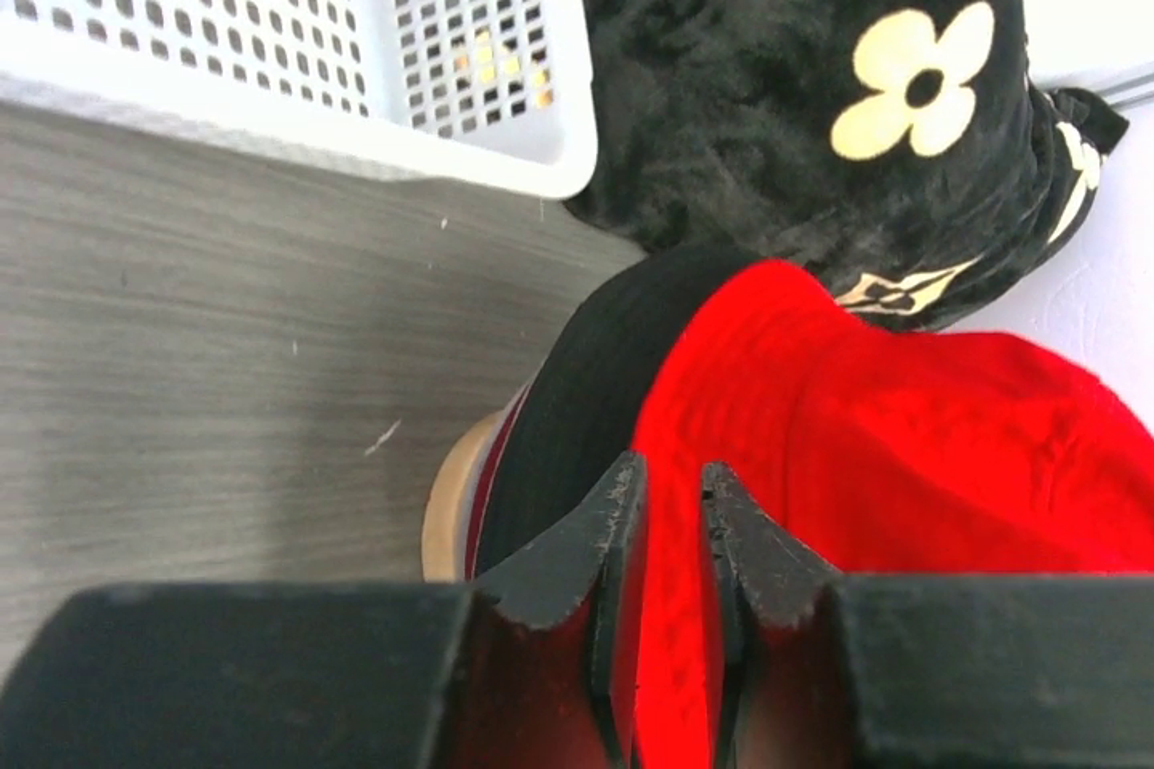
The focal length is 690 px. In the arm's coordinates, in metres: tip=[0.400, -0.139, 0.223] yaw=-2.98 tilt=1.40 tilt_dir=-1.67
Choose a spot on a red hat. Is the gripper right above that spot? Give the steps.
Red hat: pixel (941, 452)
Going straight down, the gripper lands at: (218, 553)
Gap right in the picture ≈ 0.080 m
Gap up in the picture ≈ 0.017 m
Picture right, in the arm's axes = (cos(yaw), sin(yaw)) = (cos(-2.98), sin(-2.98)) = (-0.987, -0.161)
Picture up, in the arm's axes = (-sin(yaw), cos(yaw)) = (0.161, -0.987)
Move = gap right · picture right + gap up · picture up = 0.080 · (-0.987, -0.161) + 0.017 · (0.161, -0.987) = (-0.076, -0.030) m
Target = tip + move = (0.400, -0.139) + (-0.076, -0.030) = (0.324, -0.169) m
Length of the move = √((-0.076)² + (-0.030)²) = 0.082 m
Lined up (within 0.02 m)? 0.082 ≥ 0.02, so no
